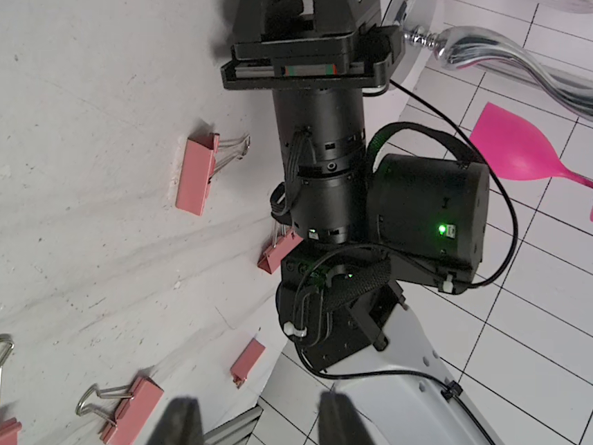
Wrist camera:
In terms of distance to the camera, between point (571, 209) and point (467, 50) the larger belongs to point (571, 209).
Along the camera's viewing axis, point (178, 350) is 46 centimetres out.
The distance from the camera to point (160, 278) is 36 centimetres.
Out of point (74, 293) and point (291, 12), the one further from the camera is point (74, 293).
